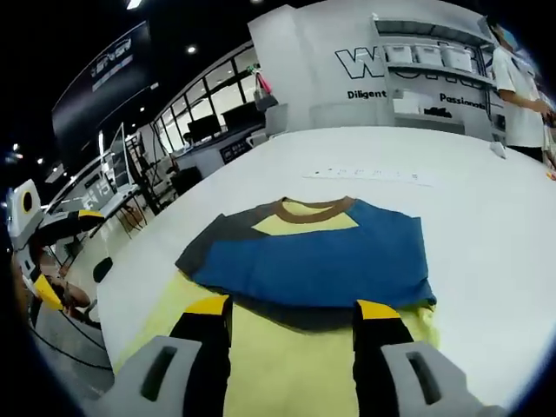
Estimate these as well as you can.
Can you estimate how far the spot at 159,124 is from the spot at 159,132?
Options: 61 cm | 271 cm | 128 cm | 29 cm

29 cm

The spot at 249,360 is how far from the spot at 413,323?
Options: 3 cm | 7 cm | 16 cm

16 cm

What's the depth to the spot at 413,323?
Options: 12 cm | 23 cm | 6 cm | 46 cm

12 cm

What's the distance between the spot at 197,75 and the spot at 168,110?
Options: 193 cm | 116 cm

193 cm

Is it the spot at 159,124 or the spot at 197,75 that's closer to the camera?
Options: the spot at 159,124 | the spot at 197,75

the spot at 197,75

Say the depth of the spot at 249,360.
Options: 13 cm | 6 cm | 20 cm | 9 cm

13 cm

